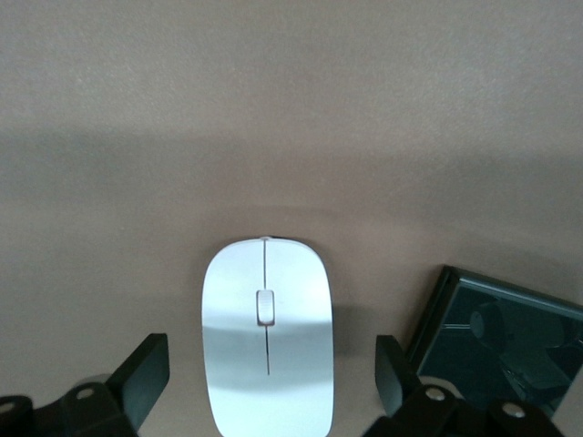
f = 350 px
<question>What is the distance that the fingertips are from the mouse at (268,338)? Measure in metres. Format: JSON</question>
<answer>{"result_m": 0.018}</answer>
